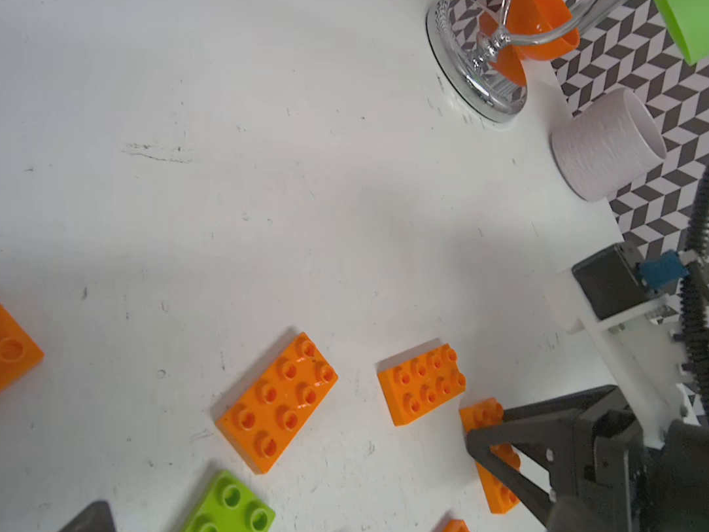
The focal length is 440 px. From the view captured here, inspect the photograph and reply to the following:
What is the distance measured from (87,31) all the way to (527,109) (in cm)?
49.7

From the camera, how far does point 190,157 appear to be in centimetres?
23.6

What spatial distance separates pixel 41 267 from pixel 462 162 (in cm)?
35.1

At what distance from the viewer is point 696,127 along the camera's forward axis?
0.642m

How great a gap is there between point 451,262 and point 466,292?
0.024 metres

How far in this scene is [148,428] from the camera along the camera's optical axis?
18.0 centimetres

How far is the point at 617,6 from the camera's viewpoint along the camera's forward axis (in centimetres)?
68.9

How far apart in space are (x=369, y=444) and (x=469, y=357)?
11.4 centimetres

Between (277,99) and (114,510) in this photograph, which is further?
(277,99)

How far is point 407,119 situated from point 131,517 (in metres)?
0.333

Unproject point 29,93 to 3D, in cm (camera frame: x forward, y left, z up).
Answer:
(19.0, 15.5, 7.6)

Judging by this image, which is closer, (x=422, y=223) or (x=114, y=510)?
(x=114, y=510)

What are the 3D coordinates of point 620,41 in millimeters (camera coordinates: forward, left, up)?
(704, -393, 318)

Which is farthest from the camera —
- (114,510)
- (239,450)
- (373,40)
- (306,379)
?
(373,40)

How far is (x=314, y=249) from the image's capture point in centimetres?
27.2

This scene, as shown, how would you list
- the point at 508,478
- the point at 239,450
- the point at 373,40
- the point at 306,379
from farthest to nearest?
the point at 373,40 > the point at 508,478 > the point at 306,379 > the point at 239,450

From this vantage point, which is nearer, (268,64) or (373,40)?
(268,64)

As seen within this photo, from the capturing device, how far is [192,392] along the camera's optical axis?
197 millimetres

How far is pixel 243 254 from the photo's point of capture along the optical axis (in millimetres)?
238

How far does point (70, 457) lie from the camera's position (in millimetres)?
158

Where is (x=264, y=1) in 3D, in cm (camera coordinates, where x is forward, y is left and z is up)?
(32.2, 6.8, 18.7)

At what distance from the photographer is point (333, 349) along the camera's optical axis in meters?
0.256

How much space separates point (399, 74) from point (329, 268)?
21.7 cm
